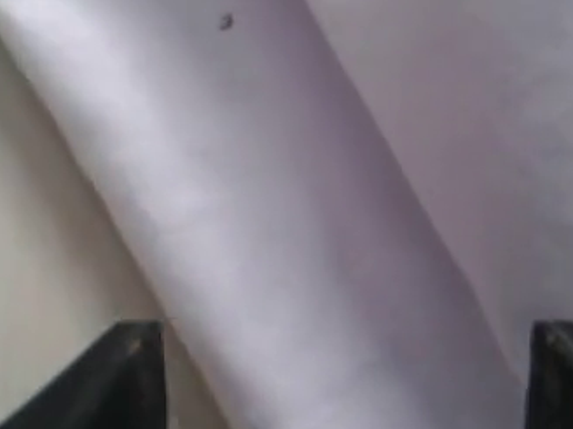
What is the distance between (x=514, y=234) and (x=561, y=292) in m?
0.012

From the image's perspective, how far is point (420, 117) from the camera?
0.477ft

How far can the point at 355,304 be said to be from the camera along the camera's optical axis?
0.150 meters

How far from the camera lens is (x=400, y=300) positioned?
0.499 feet

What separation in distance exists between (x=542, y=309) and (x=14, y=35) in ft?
0.320

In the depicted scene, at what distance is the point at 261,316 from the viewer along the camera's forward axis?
0.473 ft

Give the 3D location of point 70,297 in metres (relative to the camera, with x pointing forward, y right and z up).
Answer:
(0.139, -0.034, -0.013)

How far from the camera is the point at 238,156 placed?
149mm

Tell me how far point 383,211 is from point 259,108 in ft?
0.095

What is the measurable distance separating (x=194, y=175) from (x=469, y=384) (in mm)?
61

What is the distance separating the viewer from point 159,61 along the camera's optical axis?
0.483ft

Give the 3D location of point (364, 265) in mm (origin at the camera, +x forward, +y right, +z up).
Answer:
(152, 14, -9)

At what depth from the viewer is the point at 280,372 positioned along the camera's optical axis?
0.143m

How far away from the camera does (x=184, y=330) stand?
0.141 meters

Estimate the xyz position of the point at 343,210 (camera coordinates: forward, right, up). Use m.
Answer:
(0.153, 0.010, 0.001)

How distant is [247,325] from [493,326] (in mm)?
45

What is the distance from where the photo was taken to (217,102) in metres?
0.149
